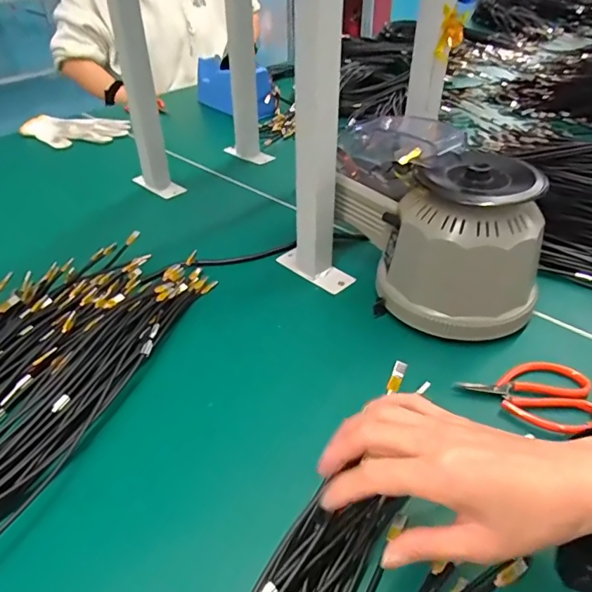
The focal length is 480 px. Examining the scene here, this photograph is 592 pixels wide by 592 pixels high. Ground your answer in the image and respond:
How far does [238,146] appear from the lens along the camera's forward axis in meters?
0.876

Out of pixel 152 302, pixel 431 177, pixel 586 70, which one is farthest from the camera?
pixel 586 70

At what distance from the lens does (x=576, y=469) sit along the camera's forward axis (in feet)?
0.835

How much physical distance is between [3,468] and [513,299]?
0.452 m

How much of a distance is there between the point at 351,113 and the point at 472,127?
0.815 ft

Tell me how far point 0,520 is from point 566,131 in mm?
1064

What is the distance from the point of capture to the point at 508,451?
0.262 metres

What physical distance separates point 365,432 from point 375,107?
0.839 metres

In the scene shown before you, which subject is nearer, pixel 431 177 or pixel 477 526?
pixel 477 526

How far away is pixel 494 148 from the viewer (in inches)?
32.02

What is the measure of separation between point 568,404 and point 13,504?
44.4cm

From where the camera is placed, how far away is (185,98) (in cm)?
113.0

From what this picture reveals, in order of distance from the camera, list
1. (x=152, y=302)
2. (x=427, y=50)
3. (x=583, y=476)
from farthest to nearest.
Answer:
(x=427, y=50) → (x=152, y=302) → (x=583, y=476)

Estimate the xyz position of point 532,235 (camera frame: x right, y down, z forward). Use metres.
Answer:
(0.212, -0.055, 0.435)

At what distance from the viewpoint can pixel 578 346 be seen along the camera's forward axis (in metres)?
0.487

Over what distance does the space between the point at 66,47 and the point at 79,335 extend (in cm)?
112.2

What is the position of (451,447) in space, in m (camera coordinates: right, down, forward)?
(0.085, 0.082, 0.264)

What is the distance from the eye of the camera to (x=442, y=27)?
1.755 ft

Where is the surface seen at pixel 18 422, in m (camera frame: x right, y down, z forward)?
(-0.223, 0.101, 0.389)

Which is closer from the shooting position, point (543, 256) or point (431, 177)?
point (431, 177)

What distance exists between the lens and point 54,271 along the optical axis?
0.548 m

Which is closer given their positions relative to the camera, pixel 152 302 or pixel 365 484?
pixel 365 484

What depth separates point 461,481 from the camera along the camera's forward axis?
0.251 meters
